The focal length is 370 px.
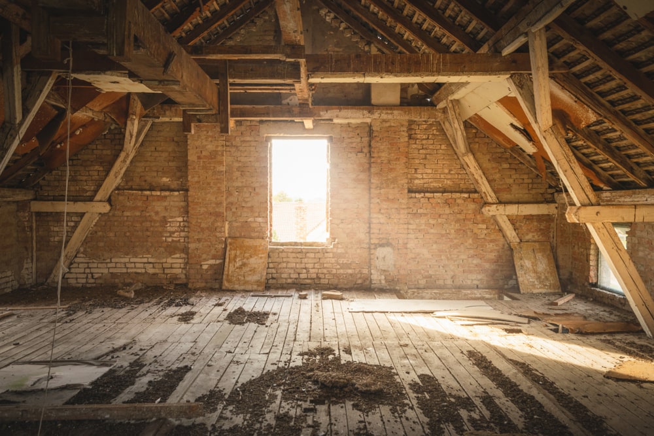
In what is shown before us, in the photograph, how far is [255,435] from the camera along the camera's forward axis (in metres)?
2.42

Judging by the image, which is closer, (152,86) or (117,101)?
(152,86)

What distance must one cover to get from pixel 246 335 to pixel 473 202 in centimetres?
433

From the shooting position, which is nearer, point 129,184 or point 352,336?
point 352,336

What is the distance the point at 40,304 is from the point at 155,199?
2.23m

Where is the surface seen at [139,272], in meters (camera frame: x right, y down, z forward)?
(-3.25, 0.95, 6.50)

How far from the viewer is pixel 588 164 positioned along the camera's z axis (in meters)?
5.07

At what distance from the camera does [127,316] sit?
4.93 m

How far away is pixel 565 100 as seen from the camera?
13.6 feet

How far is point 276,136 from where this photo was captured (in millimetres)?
6457

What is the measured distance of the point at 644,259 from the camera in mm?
4965

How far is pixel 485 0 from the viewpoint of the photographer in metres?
3.99

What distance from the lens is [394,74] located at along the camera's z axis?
13.4 feet

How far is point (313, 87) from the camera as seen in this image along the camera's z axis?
481 centimetres

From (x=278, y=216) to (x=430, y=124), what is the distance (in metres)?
7.03

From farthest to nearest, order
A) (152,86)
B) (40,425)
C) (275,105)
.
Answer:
(275,105) > (152,86) > (40,425)

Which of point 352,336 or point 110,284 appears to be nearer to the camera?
point 352,336

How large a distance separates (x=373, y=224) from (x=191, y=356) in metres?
3.62

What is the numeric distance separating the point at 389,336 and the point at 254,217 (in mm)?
3238

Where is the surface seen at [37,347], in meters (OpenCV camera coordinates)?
(-2.98, 1.33, 3.86)

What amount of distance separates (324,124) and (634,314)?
5.02m

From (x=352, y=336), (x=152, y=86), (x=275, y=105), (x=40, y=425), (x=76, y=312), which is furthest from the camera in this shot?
(x=275, y=105)

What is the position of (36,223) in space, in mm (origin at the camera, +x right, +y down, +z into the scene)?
(-4991, 90, 6434)
